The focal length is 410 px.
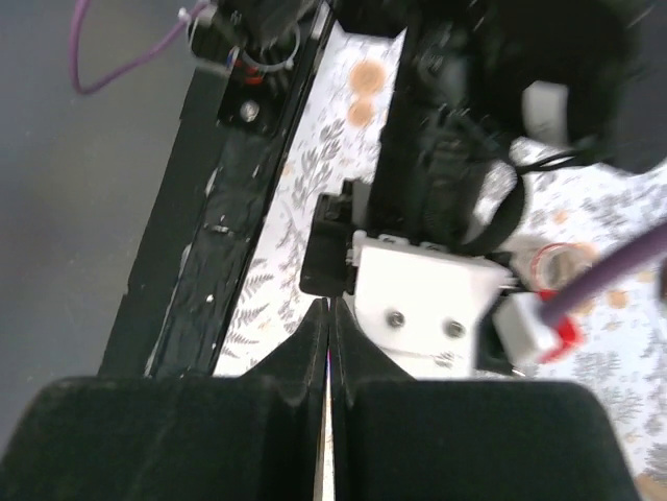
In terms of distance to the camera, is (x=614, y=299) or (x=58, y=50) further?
(x=58, y=50)

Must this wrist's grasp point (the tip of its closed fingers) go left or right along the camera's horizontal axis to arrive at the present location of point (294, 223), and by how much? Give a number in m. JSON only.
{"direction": "left", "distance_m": 0.042}

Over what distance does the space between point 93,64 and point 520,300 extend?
0.54m

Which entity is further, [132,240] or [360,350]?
[132,240]

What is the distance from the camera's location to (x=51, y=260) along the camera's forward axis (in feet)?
1.53

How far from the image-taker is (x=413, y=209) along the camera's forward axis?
196 millimetres

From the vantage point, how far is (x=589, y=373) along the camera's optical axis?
1.407 feet

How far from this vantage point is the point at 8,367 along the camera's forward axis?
0.46m

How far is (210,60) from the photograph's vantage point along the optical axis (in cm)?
44.5

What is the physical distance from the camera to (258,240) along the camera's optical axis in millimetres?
456

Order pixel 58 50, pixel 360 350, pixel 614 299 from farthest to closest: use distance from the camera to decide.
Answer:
pixel 58 50 > pixel 614 299 > pixel 360 350

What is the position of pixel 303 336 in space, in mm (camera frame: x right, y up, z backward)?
(-8, -21, -105)

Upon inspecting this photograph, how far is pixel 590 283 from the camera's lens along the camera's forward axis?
0.339ft

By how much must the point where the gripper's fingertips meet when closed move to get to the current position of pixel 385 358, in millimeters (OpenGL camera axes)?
(13, -4, 58)

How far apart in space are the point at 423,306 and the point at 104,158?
458mm

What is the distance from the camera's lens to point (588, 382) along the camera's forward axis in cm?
42.8

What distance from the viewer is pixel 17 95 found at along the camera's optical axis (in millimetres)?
476

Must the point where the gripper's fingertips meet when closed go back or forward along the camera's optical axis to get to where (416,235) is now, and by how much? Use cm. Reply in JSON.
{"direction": "forward", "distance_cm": 4.8}

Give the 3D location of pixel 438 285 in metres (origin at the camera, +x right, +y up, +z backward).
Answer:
(0.036, -0.010, -0.140)

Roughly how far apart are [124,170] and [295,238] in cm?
21.2

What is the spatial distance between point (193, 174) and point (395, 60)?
0.851 feet

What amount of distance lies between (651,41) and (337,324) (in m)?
0.11

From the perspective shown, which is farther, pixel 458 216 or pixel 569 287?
pixel 458 216

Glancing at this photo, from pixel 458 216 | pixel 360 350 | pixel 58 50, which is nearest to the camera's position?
pixel 360 350

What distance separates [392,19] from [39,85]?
49.2cm

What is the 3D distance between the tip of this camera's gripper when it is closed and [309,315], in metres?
0.03

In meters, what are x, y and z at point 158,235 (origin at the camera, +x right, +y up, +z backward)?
(-0.196, 0.022, -0.458)
